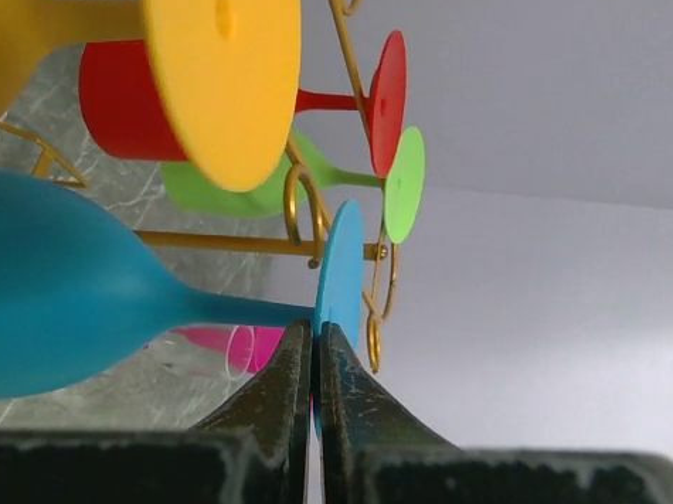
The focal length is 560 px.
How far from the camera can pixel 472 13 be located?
2.148 feet

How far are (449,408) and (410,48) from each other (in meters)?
0.553

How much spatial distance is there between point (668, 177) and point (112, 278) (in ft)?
2.978

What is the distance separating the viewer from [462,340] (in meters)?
0.932

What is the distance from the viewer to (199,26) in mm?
100

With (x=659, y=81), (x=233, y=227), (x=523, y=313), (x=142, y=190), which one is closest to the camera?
(x=142, y=190)

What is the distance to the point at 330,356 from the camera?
0.123 metres

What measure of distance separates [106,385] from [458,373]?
1.809 feet

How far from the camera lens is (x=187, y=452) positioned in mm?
37

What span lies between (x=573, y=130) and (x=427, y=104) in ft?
0.699

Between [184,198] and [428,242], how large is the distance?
0.679 m

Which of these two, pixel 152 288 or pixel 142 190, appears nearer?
pixel 152 288

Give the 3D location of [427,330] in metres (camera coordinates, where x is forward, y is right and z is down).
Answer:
(0.952, 0.155, 0.135)

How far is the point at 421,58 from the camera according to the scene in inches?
29.51

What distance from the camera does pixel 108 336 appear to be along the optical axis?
0.549 feet

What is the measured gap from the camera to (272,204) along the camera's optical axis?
0.381m

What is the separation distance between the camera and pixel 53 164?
1.649 feet

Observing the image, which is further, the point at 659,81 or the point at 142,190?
the point at 659,81

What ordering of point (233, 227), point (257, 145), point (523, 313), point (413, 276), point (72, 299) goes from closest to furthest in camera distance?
point (257, 145) → point (72, 299) → point (233, 227) → point (523, 313) → point (413, 276)

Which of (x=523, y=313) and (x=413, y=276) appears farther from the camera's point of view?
(x=413, y=276)

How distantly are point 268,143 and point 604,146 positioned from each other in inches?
32.10

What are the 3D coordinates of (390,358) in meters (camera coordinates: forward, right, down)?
(0.947, 0.092, 0.183)

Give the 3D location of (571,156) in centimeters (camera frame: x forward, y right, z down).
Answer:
(86.6, 36.4, -14.8)
